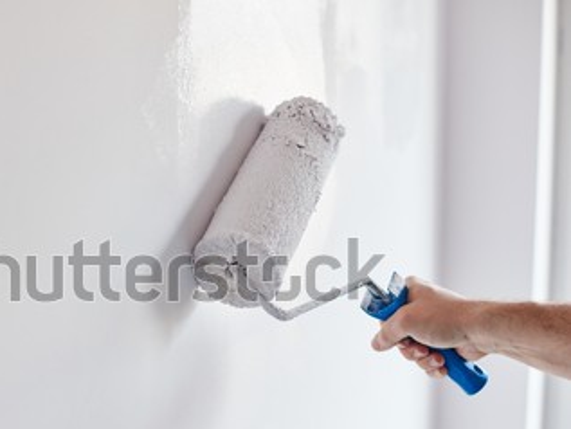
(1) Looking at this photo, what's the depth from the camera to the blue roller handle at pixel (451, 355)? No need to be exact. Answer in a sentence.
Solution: The camera sees the blue roller handle at pixel (451, 355) at a depth of 109 centimeters.
